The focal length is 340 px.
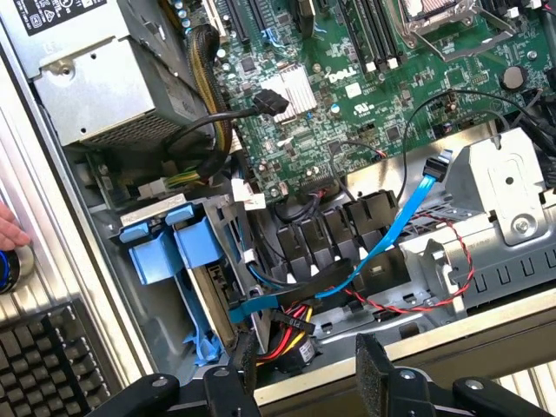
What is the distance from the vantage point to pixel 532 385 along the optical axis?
38.9 cm

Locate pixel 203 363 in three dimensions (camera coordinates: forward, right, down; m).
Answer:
(0.251, -0.054, 0.111)

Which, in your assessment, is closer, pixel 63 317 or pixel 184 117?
pixel 184 117

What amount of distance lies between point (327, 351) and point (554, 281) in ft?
0.63

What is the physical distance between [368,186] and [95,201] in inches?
10.18

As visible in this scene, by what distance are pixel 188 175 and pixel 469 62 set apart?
290mm

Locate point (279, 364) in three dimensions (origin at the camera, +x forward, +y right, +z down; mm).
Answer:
(236, 1, 105)

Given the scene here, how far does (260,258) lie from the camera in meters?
0.33

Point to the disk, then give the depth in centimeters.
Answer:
(201, 250), 21.9 centimeters

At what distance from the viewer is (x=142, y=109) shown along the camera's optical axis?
201mm

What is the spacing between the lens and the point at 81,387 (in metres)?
0.37

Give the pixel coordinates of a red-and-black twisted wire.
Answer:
[444, 302]

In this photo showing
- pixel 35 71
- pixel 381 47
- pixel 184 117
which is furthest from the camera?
pixel 381 47

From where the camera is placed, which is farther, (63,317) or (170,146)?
(63,317)

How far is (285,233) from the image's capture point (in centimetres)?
28.0

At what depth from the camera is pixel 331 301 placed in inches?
10.75

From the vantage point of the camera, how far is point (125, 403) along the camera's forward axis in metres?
0.09

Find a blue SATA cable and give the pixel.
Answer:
(391, 231)

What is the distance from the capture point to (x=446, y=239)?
26.9 centimetres

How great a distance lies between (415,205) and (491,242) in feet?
0.29
